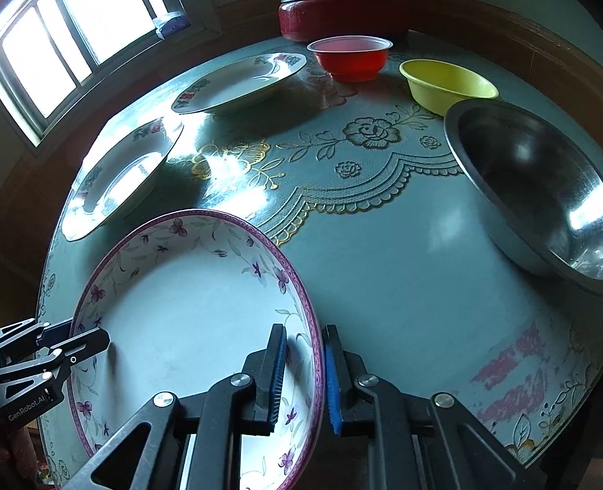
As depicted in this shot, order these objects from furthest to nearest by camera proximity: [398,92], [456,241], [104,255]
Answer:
1. [398,92]
2. [104,255]
3. [456,241]

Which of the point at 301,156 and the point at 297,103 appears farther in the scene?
the point at 297,103

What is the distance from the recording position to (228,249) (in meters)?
0.165

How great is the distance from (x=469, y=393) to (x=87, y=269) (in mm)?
357

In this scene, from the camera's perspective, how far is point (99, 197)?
10.40 inches

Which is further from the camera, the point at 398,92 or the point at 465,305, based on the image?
the point at 398,92

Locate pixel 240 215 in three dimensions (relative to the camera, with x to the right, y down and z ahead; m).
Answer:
(-0.048, -0.024, 0.193)

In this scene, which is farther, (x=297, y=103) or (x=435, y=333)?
(x=297, y=103)

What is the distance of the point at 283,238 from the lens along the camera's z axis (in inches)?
6.83

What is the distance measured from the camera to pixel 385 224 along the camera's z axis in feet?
0.538

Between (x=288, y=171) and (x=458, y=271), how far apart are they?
0.153m

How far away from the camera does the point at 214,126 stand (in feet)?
0.942

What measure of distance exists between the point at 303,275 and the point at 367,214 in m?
0.062

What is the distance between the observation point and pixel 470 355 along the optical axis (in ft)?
0.357

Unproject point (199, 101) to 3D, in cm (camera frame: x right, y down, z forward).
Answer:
(-15.5, -22.3, 32.2)

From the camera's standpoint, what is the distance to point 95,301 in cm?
15.6

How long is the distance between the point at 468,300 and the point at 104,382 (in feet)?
0.918

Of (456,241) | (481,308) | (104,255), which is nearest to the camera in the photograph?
(481,308)

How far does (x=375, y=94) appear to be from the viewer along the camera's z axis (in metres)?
0.262

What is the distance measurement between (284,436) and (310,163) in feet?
0.653

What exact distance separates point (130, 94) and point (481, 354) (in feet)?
5.133

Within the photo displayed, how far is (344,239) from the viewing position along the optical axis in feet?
0.537

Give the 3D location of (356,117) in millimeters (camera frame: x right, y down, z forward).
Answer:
(57, -136, 238)
